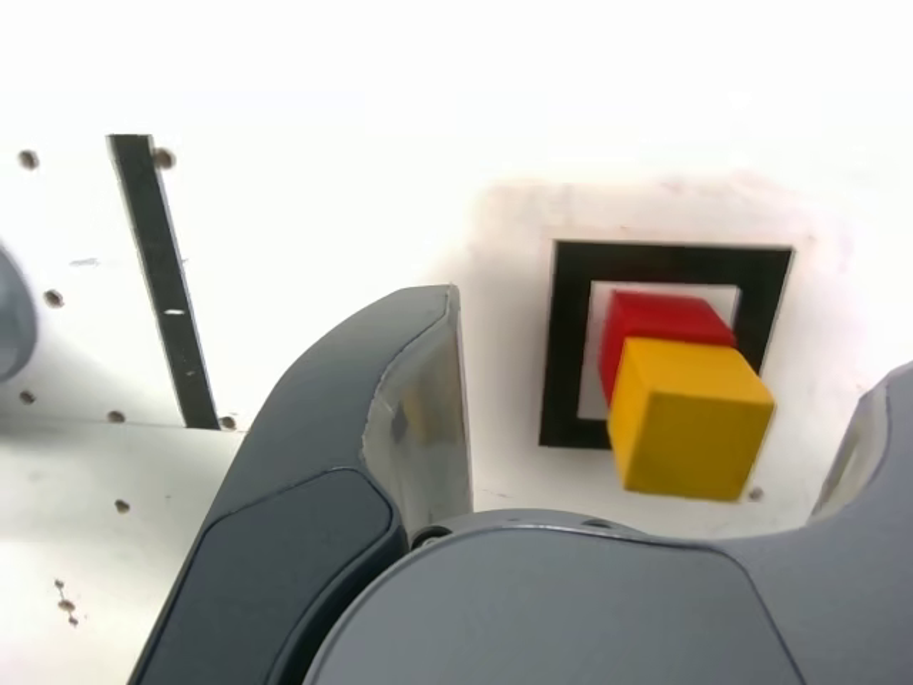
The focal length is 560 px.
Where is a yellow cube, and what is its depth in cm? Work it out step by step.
Location: (692, 410)
Endpoints: (611, 411), (765, 428)
Apparent size = sqrt((765 - 611)**2 + (428 - 411)**2) = 155 px
Actual size ~ 5.3 cm
Distance from the camera = focal length * actual size / apparent size = 560 * 5.3 / 155 = 19.1 cm
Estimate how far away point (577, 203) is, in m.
0.227
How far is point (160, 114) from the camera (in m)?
0.229
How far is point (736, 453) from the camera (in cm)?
18.0
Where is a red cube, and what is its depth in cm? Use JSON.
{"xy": [638, 314], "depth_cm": 22.0}
